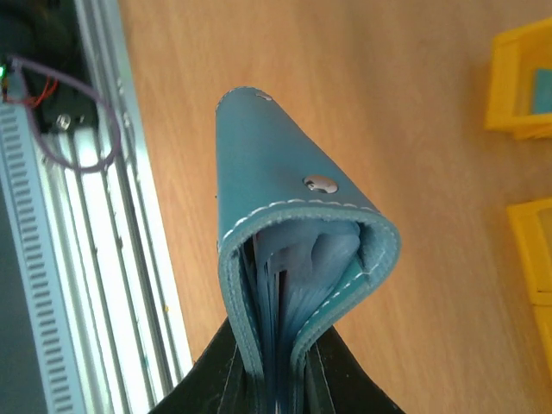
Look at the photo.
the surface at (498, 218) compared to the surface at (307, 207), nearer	surface at (307, 207)
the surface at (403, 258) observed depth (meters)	0.420
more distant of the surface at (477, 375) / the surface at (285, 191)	surface at (477, 375)
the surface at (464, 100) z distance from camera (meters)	0.437
